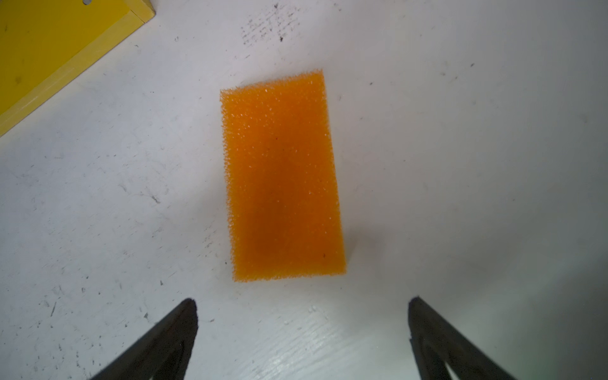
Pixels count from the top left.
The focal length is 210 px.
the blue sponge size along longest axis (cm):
not in the image
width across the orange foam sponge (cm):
7
